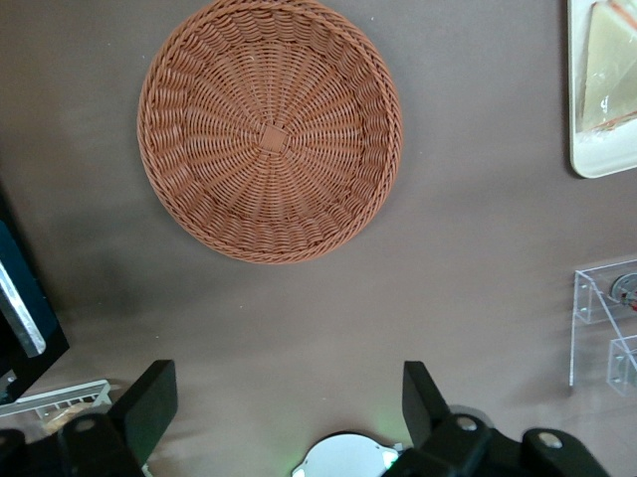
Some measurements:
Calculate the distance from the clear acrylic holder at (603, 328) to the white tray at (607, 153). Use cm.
28.3 cm or so.
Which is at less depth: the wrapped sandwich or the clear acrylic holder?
The wrapped sandwich, by the look of it.
